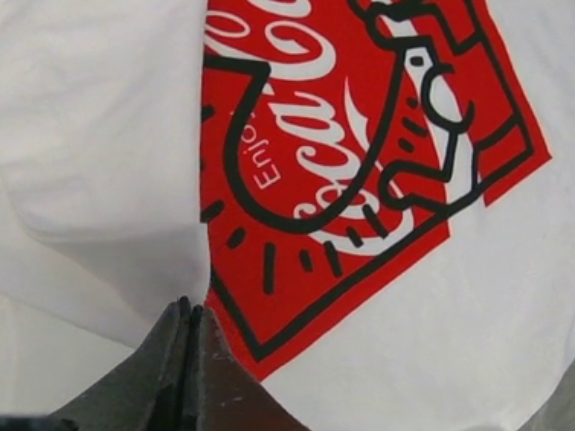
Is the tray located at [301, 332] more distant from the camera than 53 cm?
No tray in view, so I can't say.
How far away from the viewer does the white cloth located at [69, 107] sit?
Roughly 25.2 cm from the viewpoint.
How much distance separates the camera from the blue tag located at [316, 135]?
I don't see any blue tag in this image.
